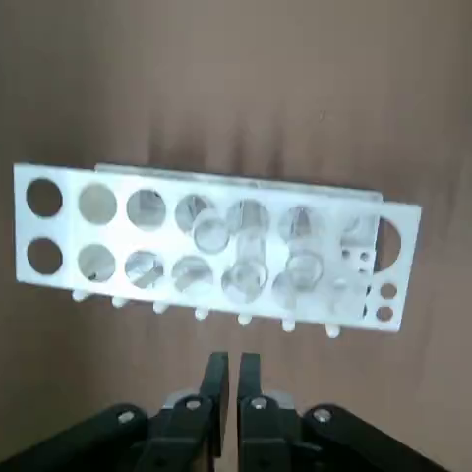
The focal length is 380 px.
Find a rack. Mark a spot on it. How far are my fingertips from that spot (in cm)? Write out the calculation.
Where the fingertips would meet: at (236, 371), depth ≈ 15.6 cm
Rack: at (171, 242), depth ≈ 20.6 cm
Ahead = object depth − fingertip depth = 20.6 − 15.6 = 5.0 cm
Right of the fingertips ≈ -3.8 cm
Down from the fingertips ≈ -5.2 cm
Total distance = √(ahead² + right² + down²) = √(5.0² + (-3.8)² + (-5.2)²) = 8.2 cm
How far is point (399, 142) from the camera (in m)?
0.28
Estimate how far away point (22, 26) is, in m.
0.29
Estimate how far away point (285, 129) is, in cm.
28.3
